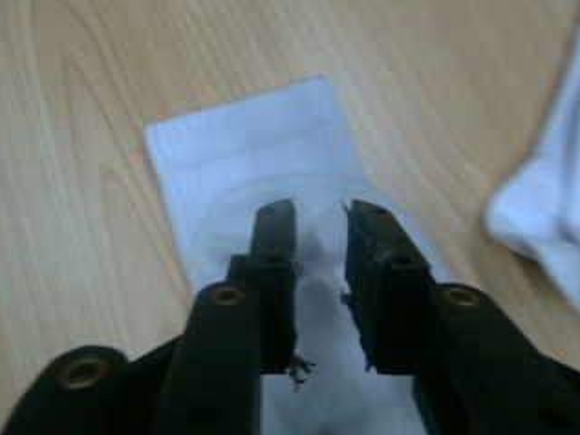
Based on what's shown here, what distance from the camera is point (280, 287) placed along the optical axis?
77 mm

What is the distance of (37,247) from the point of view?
5.12 inches

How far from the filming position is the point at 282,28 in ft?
0.539

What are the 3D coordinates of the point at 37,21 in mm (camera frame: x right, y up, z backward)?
(-99, 77, -152)

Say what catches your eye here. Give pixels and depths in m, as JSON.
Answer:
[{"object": "flat sock", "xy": [260, 163], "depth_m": 0.145}]

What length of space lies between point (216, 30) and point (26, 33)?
73 mm

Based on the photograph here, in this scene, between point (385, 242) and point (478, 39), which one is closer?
point (385, 242)

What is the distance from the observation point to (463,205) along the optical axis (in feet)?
0.502

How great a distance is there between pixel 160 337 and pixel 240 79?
0.100 metres

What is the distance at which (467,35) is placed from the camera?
0.574 feet

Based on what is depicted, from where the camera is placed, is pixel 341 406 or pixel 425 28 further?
pixel 425 28

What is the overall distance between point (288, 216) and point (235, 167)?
0.054 meters

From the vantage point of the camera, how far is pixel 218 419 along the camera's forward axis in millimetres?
48

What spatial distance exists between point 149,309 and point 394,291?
8.6 centimetres

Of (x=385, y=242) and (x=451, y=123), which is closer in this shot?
(x=385, y=242)

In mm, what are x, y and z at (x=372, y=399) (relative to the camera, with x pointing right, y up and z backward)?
(26, -59, -128)

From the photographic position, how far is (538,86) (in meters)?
0.172

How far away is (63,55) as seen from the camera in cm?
14.9
